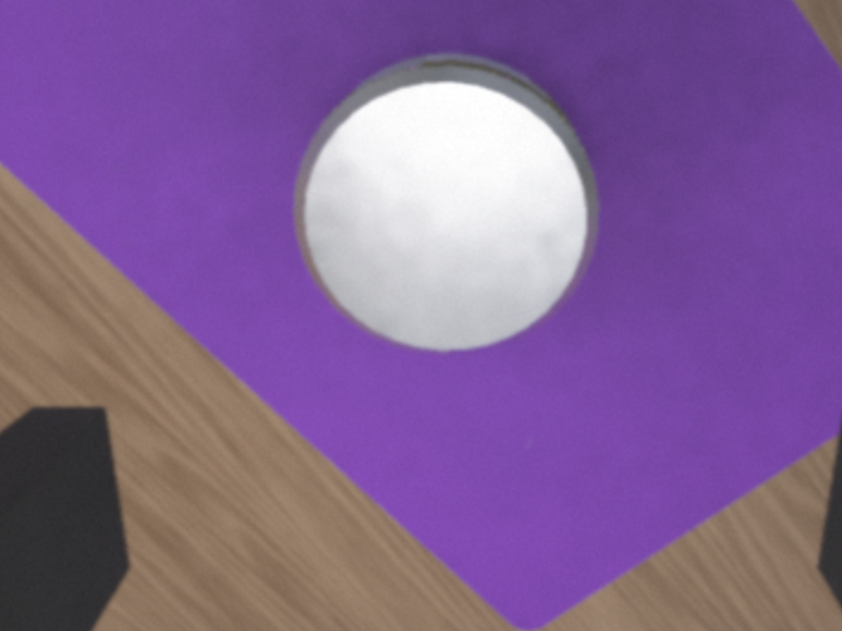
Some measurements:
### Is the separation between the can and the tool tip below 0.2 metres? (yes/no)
Yes

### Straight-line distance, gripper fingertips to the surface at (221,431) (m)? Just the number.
0.205

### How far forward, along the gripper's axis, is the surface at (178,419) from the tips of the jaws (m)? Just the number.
0.160

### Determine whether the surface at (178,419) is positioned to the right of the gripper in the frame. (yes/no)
No

